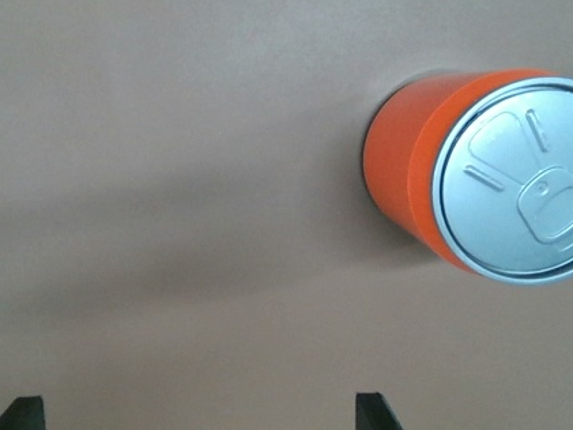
How far is the can at column 509, row 168 displaced sideways from the gripper fingers? No need to be exact.
right 9 in
Homework: given the wrist camera view, must the robot's hand move up or down to point directly at the can at column 509, row 168?
up
Would a 4 in advance of the TCP along its approach vector fall short of the can at column 509, row 168? Write 1 for yes and 0 for no.
1
